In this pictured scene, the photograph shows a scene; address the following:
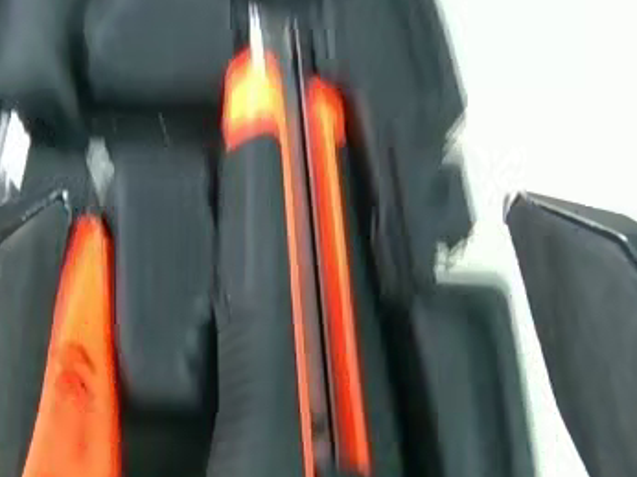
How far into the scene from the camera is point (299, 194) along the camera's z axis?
14.5 cm

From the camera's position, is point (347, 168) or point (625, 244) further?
point (347, 168)

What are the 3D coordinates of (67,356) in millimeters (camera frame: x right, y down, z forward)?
(-44, 21, 125)

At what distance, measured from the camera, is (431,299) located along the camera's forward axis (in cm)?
13.8

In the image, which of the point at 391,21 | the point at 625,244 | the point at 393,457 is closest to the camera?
the point at 625,244

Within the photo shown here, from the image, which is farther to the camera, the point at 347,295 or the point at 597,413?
the point at 347,295

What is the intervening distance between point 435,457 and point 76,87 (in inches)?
4.29

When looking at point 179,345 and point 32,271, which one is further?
point 179,345

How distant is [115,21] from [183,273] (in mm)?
65

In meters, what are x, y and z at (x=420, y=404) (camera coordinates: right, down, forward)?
(0.017, 0.029, 0.132)

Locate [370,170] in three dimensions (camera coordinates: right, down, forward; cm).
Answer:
(1.1, -1.4, 15.1)

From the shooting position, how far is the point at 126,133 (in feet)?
0.525

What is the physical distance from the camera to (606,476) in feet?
0.272

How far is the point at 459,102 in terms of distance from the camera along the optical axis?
0.163m

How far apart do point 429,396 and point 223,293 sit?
0.133ft

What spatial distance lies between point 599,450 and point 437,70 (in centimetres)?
10.2

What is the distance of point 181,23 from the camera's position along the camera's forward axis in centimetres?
16.8

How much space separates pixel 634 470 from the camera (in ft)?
0.256

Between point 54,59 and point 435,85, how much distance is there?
87mm

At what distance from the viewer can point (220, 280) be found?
13.7 centimetres

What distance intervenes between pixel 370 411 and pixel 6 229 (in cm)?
7.5

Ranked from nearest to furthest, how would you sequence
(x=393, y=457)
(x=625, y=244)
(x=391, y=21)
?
(x=625, y=244) → (x=393, y=457) → (x=391, y=21)

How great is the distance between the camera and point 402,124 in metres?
0.157
